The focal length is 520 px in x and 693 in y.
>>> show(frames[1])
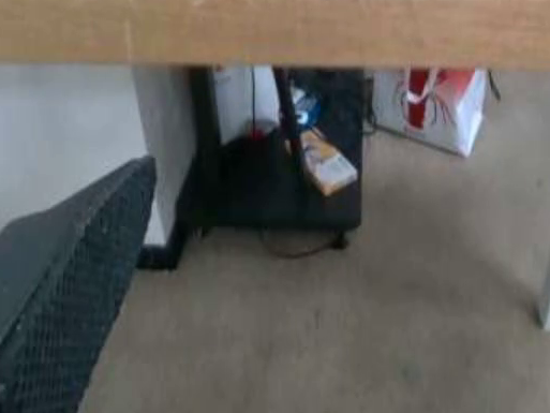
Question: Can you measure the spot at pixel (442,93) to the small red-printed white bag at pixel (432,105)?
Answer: About 4.0 centimeters

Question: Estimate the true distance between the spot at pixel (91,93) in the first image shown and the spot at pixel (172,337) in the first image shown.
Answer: About 37.9 centimeters

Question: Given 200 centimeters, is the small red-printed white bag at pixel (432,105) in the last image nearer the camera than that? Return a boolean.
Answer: True

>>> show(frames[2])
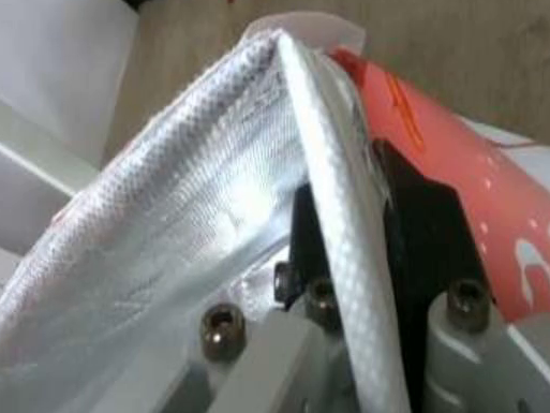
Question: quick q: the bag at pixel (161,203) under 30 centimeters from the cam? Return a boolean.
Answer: True

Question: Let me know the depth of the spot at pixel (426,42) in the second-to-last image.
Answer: About 15.6 centimeters

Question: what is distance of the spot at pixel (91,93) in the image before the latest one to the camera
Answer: About 98.7 centimeters

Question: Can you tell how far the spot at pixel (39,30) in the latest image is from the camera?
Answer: About 133.8 centimeters

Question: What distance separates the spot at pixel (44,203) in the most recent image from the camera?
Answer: About 140.9 centimeters

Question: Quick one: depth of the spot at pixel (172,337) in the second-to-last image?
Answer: About 104.9 centimeters

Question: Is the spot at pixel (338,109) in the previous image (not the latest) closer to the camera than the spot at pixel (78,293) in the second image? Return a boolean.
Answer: False

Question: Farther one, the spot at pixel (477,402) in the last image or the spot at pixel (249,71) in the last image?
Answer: The spot at pixel (249,71) in the last image

